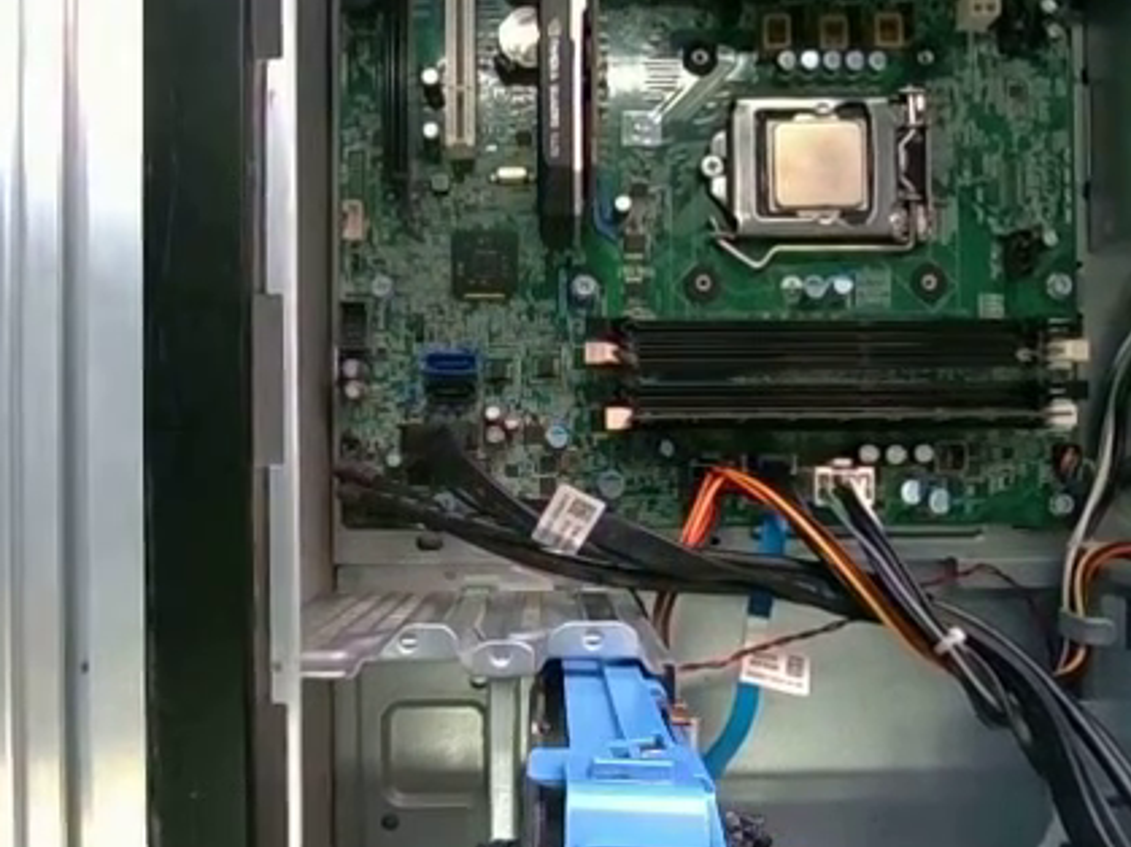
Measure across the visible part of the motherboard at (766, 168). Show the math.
Physical size ≈ 24.2 cm
Edge pixels: (338, 168), (1072, 168)
Size in the image = 1072 - 338 = 734 px
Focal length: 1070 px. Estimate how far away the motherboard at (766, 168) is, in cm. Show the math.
Distance = focal length · physical size / size in the image = 1070 · 24.2 / 734 = 35.3 cm
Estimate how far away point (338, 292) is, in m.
0.348
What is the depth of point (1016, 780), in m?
0.370
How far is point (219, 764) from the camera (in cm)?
19.2
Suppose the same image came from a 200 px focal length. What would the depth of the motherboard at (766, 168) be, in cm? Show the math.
Distance = focal length · physical size / size in the image = 200 · 24.2 / 734 = 6.6 cm
